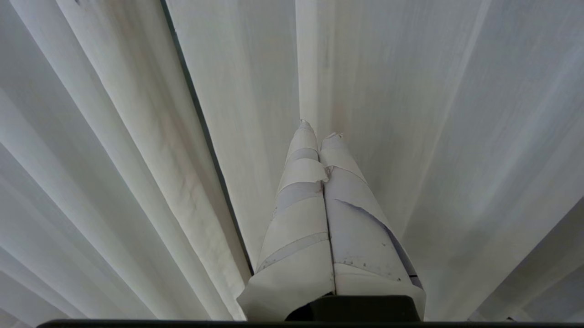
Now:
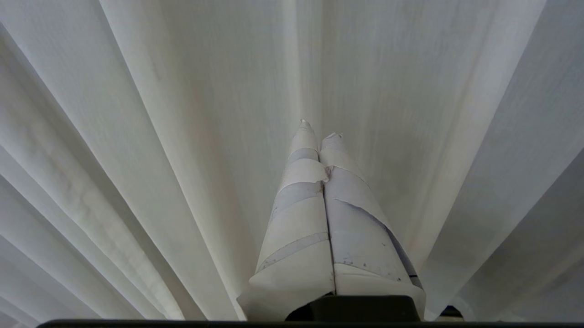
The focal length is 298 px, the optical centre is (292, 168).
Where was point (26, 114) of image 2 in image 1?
[161, 109]
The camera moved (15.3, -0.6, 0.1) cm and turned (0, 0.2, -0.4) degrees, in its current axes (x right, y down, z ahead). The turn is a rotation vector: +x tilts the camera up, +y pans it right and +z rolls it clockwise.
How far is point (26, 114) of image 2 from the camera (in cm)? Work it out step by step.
In image 1: (161, 109)
Lens distortion: small
With the camera's turn undone = (161, 109) rotated by (0, -0.2, 0.4) degrees = (160, 108)
Parallax in x = 160 − 26 = 134 px
Pixels from centre = 160 − 292 = -132 px
Depth = (focal length × move right − pixels from centre × move ahead) ÷ parallax = (298 × 15.3 − (-132) × 0.1) ÷ 134 = (4559.4 − (-13.2)) ÷ 134 = 4572.6 ÷ 134 = 34.1 cm
